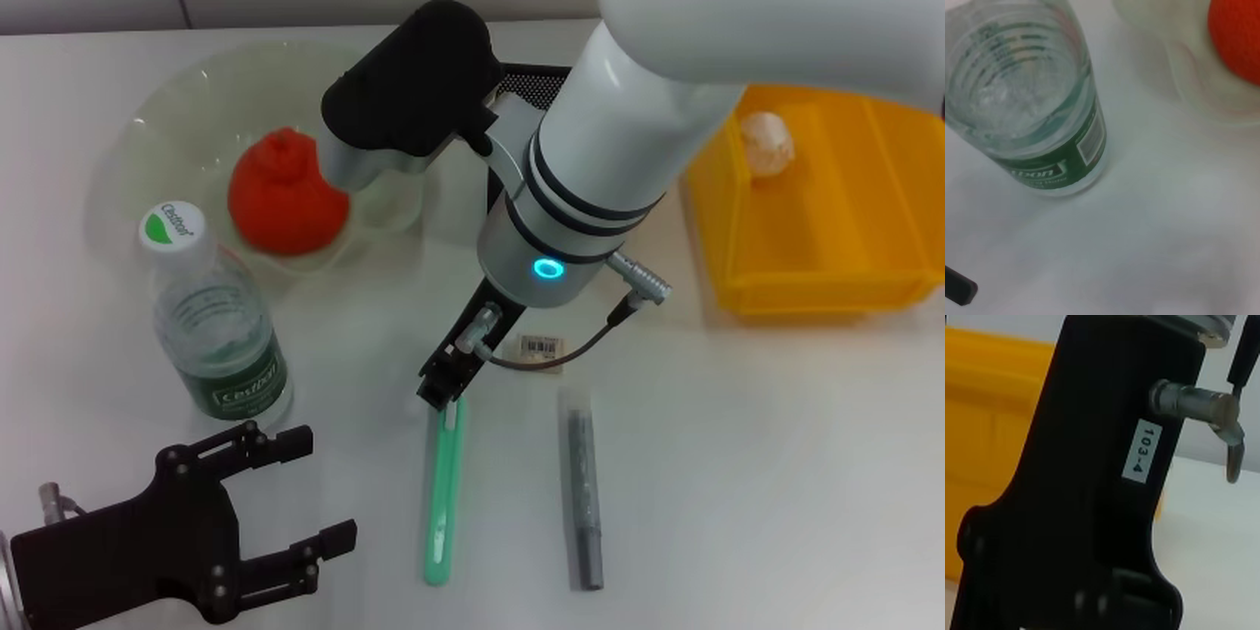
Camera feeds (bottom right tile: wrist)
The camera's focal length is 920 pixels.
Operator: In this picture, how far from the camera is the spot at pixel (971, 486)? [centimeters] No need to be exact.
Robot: 48 cm, roughly.
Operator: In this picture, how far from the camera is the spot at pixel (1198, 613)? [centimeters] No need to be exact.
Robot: Depth: 51 cm.
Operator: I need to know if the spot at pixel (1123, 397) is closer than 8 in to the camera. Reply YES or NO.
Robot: NO.
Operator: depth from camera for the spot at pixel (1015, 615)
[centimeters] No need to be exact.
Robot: The depth is 29 cm.
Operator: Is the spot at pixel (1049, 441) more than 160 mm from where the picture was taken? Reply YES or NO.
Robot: YES.
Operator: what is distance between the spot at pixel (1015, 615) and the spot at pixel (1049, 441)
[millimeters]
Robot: Roughly 55 mm.
